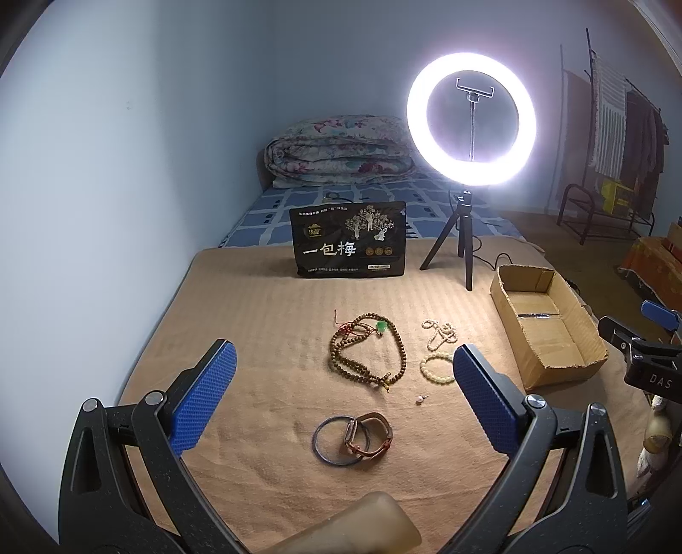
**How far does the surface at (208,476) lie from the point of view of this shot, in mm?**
220 millimetres from the camera.

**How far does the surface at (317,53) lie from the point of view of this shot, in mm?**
About 1138 millimetres from the camera.

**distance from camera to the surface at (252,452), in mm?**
I'd say 258 millimetres.

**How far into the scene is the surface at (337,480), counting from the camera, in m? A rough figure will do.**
Roughly 0.23 metres.

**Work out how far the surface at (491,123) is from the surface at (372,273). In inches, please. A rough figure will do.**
About 16 inches, straight-line.

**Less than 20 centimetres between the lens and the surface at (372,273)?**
No

